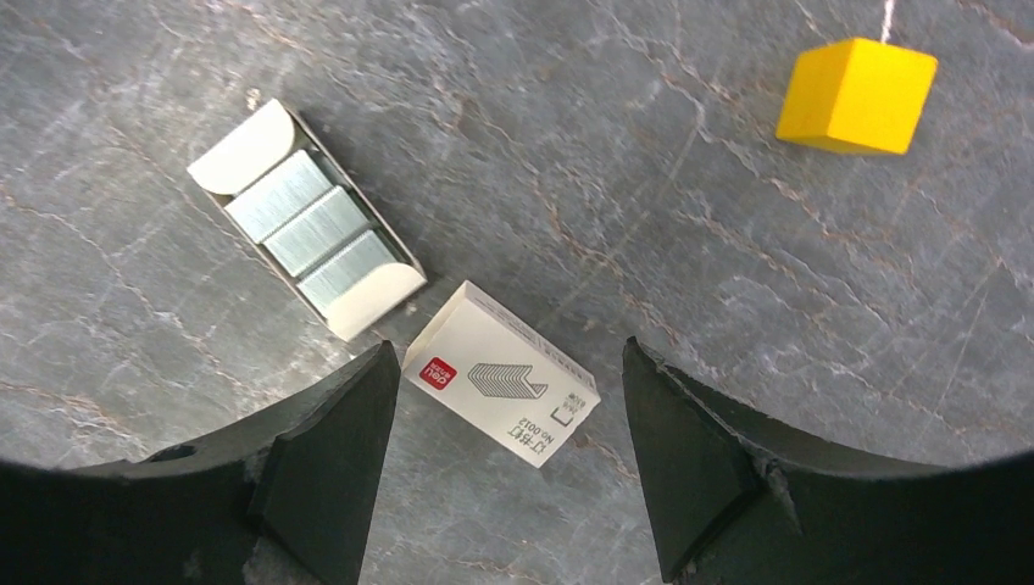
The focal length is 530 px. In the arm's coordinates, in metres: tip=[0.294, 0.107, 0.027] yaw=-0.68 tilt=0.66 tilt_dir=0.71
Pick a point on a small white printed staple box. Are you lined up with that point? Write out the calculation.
Small white printed staple box: at (479, 362)
Going straight down, the gripper lands at: (508, 353)
Error right in the picture ≈ -0.009 m
Error up in the picture ≈ -0.001 m
Picture right, in the arm's axes = (cos(yaw), sin(yaw)) = (cos(-0.68), sin(-0.68)) = (0.778, -0.629)
Picture up, in the arm's axes = (-sin(yaw), cos(yaw)) = (0.629, 0.778)
Move = error right × picture right + error up × picture up = -0.009 × (0.778, -0.629) + (-0.001) × (0.629, 0.778) = (-0.008, 0.005) m
New position = tip + move = (0.294, 0.107) + (-0.008, 0.005) = (0.286, 0.112) m
Distance to move = √((-0.008)² + 0.005²) = 0.009 m
Lined up (within 0.02 m)? 0.009 < 0.02, so yes
